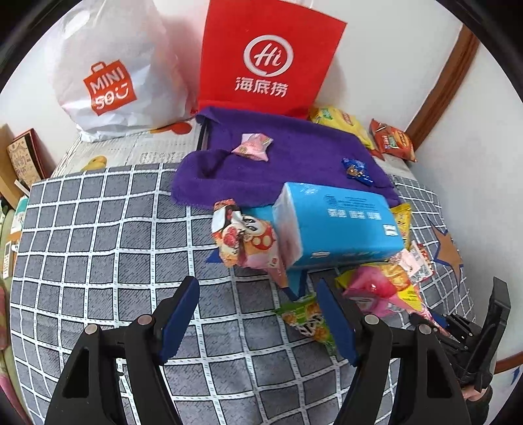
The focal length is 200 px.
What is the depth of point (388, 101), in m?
0.422
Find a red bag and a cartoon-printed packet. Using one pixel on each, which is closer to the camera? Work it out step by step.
Red bag: at (268, 55), depth ≈ 24.6 cm
Cartoon-printed packet: at (245, 239), depth ≈ 16.3 cm
Comparison: 16.3 < 24.6
Closer: cartoon-printed packet
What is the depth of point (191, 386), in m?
0.128
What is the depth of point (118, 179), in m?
0.224
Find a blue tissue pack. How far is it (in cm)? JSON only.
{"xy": [339, 226], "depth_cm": 19.2}
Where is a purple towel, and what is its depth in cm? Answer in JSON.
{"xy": [294, 154], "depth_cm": 33.5}
